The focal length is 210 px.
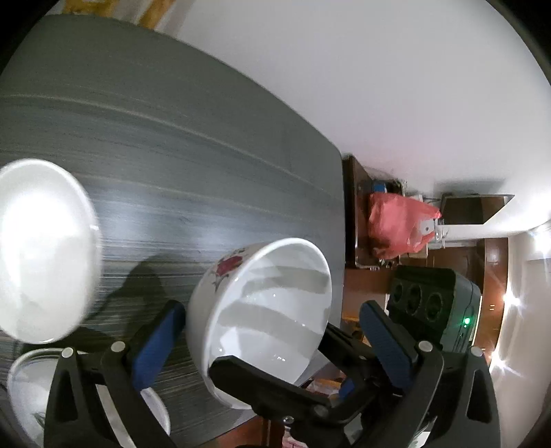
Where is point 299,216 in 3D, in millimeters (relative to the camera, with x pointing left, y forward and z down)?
(-51, 392, -39)

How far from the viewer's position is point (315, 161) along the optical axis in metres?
0.456

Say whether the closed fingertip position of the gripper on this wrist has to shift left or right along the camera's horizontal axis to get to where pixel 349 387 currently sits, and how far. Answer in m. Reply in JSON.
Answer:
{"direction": "right", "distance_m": 0.048}

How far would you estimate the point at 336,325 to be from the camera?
1.710 feet

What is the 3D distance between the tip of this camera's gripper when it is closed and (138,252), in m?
0.141

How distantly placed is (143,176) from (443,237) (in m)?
2.919

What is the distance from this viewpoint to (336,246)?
1.711ft

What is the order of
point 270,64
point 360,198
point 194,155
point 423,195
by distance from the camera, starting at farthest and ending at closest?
1. point 423,195
2. point 360,198
3. point 270,64
4. point 194,155

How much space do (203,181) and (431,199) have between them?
67.26 inches

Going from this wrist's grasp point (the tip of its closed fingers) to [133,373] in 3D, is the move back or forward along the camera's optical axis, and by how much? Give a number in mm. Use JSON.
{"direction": "back", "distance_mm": 75}

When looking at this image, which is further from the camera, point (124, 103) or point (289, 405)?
point (124, 103)

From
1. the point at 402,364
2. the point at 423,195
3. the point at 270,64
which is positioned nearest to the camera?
the point at 402,364

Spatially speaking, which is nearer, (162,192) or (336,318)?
(162,192)

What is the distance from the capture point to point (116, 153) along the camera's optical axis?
0.157 meters

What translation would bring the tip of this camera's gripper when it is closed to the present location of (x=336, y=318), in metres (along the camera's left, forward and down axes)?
(-0.175, 0.392, 0.183)

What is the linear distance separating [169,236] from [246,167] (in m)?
0.151

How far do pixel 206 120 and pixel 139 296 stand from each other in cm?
22.6

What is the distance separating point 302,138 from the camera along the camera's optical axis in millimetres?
417

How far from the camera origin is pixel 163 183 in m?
0.201

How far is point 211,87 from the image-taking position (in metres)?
0.241

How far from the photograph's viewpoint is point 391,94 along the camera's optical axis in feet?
1.528

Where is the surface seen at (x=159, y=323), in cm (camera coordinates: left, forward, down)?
(5.5, 8.8, 4.2)

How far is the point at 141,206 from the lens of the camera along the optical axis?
182 millimetres

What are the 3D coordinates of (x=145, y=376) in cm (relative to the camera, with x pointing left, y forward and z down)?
(5.3, 6.2, 5.8)

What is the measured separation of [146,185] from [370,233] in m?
1.086

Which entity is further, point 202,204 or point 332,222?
point 332,222

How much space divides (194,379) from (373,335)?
0.231 meters
